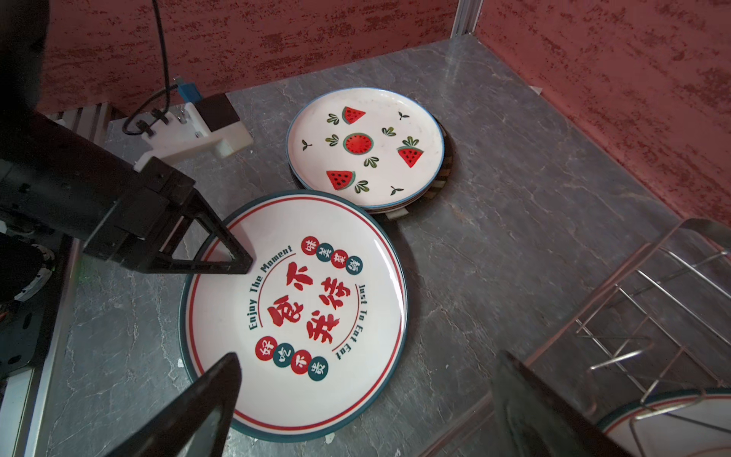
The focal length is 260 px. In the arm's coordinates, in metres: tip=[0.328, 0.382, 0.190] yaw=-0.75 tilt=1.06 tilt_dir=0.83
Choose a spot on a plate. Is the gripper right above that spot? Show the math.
Plate: pixel (364, 137)
Going straight down, the gripper lands at: (361, 390)
Error right in the picture ~ 0.009 m
Error up in the picture ~ 0.281 m
Picture right, in the arm's axes = (cos(yaw), sin(yaw)) = (cos(-0.75), sin(-0.75)) = (0.732, -0.682)
Picture up, in the arm's axes = (-sin(yaw), cos(yaw)) = (0.682, 0.732)
Move = error right * picture right + error up * picture up = 0.009 * (0.732, -0.682) + 0.281 * (0.682, 0.732) = (0.198, 0.200) m
Target = tip + move = (0.328, 0.382) + (0.198, 0.200) = (0.526, 0.582) m
Distance to move = sqrt(0.198**2 + 0.200**2) = 0.281 m
Lined up (within 0.02 m)? 0.281 >= 0.02, so no
